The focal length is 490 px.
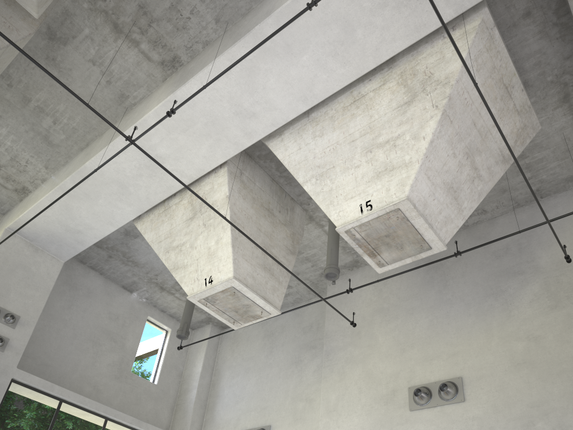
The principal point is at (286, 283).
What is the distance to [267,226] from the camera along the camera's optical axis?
29.6 ft

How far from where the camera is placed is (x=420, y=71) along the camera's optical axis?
6.59 meters

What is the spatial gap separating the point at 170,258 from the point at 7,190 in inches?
180

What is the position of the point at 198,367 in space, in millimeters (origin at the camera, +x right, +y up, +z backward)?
(-2486, -2357, -13864)

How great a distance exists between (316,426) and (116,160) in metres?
6.74

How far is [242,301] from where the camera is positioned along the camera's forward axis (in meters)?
8.28

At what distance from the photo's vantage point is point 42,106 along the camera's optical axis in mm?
8819

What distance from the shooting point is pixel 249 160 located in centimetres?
922

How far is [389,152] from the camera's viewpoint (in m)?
6.60

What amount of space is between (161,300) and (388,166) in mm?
8943

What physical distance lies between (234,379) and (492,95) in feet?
30.8

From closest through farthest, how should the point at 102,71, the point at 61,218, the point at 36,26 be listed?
the point at 36,26 → the point at 102,71 → the point at 61,218

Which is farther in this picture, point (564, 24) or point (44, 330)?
point (44, 330)

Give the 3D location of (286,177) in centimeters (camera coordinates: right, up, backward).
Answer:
(-1, 207, -965)

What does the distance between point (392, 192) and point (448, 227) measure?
3.54ft

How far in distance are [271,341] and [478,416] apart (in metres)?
6.21

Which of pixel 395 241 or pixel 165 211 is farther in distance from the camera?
pixel 165 211

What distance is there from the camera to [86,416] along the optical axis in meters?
27.1

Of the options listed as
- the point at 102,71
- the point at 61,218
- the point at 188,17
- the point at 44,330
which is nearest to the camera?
the point at 188,17

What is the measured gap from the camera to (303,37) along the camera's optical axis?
21.7ft

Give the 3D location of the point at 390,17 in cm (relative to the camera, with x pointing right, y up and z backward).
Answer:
(133, 340, -629)

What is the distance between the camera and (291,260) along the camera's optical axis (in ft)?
30.5
